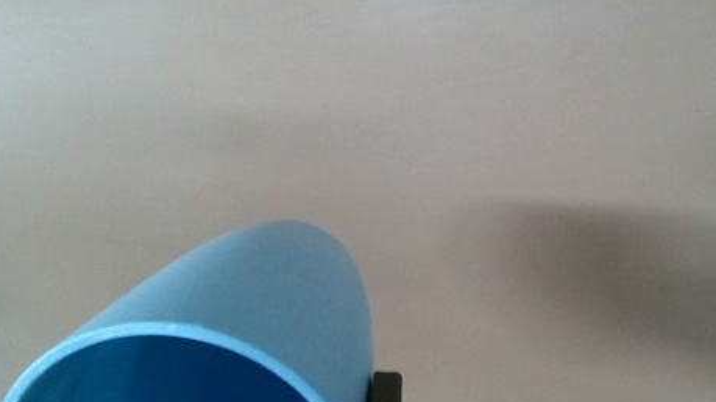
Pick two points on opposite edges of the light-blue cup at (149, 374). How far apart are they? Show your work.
Physical size ≈ 7.0 cm
Edges: (32, 364), (366, 394)
Size in the image = √((366 - 32)² + (394 - 364)²) = 335 px
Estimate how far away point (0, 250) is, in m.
0.586
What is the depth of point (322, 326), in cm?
13.9
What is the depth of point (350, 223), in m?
0.396
